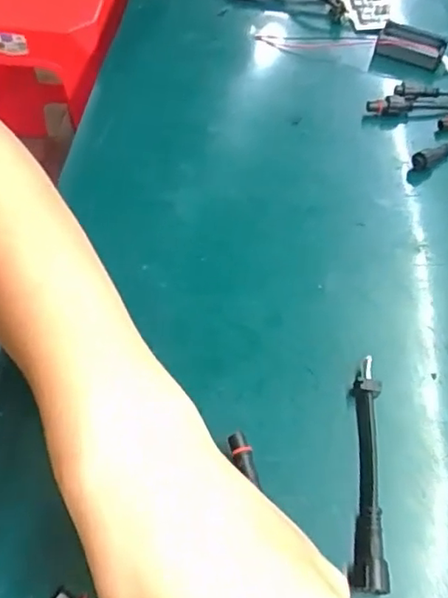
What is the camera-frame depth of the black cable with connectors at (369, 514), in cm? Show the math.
Opposite edges: (369, 356), (369, 594)
True size parallel to the image plane ≈ 10.9 cm
Size in the image = 594 - 356 = 238 px
Focal length ≈ 580 px
Distance = focal length × true size / size in the image = 580 × 10.9 / 238 = 26.6 cm
